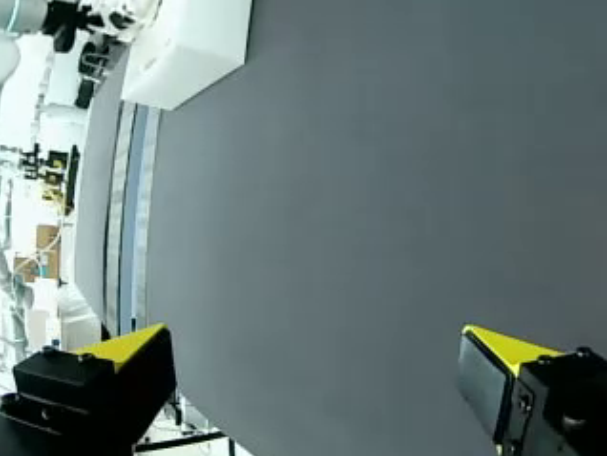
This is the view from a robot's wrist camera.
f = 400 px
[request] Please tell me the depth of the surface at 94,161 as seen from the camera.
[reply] ~197 centimeters
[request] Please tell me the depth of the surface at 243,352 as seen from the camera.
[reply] ~63 centimeters
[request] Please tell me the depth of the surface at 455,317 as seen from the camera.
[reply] ~35 centimeters
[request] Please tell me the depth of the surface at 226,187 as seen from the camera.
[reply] ~70 centimeters
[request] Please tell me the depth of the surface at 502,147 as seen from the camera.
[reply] ~31 centimeters
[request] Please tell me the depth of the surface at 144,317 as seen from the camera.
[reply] ~106 centimeters
